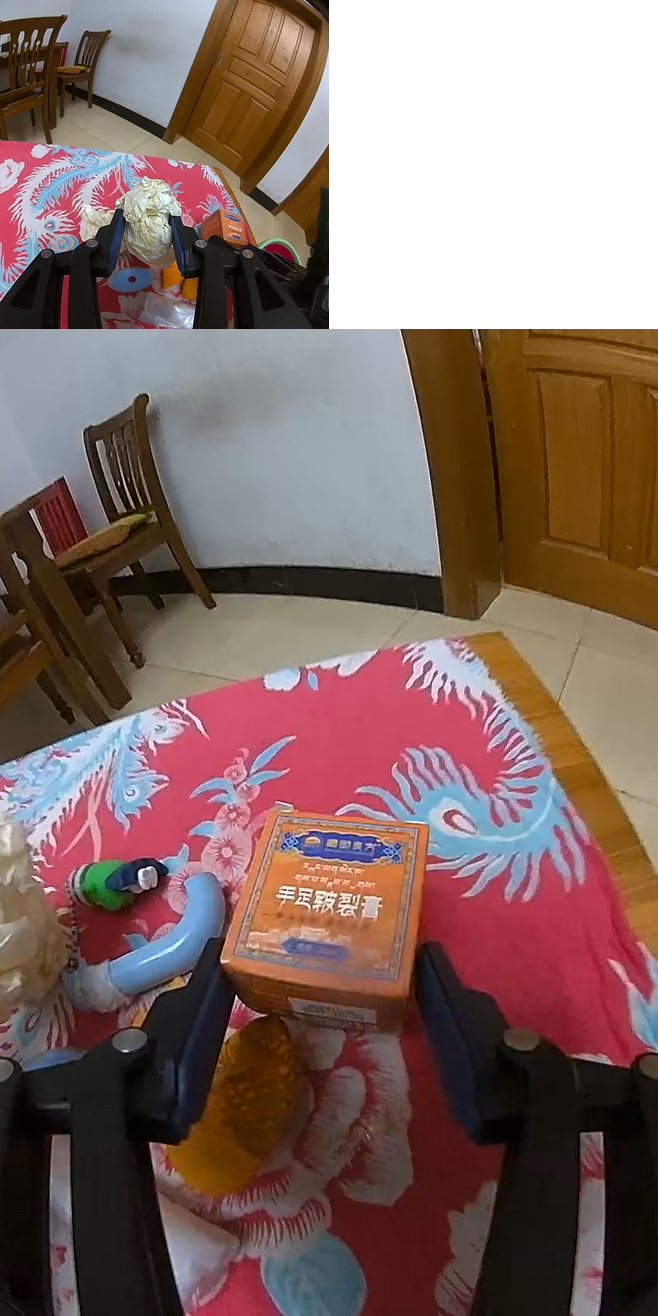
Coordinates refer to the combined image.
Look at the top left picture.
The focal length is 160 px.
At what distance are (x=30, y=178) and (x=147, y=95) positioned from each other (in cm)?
136.5

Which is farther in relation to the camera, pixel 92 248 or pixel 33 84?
pixel 33 84

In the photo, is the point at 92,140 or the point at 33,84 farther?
the point at 92,140

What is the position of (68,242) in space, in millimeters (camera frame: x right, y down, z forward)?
(-109, 90, 139)

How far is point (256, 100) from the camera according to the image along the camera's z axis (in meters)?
1.15

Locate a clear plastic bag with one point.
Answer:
[167,314]

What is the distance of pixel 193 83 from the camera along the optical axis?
3.698 feet

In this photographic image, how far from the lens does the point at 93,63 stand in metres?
1.23

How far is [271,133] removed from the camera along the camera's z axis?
118.9cm

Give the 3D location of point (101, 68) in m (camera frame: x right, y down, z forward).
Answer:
(-0.640, -1.063, 1.363)

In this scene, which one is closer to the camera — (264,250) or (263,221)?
(264,250)

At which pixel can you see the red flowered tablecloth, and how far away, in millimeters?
(25, 192), 153 millimeters

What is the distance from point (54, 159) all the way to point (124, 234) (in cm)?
20.2

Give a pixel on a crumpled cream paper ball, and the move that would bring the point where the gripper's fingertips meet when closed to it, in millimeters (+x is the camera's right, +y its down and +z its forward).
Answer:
(149, 220), offset (4, -5, -29)

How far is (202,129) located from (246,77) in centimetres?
70.5

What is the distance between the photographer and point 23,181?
16.2cm

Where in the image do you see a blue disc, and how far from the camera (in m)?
[130, 278], 0.134 m

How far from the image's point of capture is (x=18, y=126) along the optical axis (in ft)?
3.09

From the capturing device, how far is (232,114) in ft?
4.36

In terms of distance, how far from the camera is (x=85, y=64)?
1.28m

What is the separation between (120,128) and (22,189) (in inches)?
53.03

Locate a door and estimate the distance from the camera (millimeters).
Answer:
[253,76], 1065 millimeters
